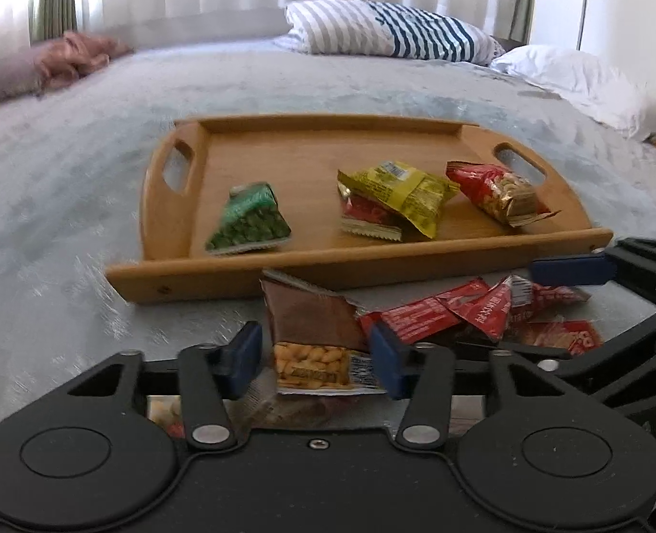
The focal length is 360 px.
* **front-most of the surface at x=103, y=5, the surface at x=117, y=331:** surface at x=117, y=331
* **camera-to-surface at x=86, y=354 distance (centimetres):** 15.0
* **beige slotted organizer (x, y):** Not in this picture
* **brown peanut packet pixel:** x=316, y=340
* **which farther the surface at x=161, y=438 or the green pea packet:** green pea packet
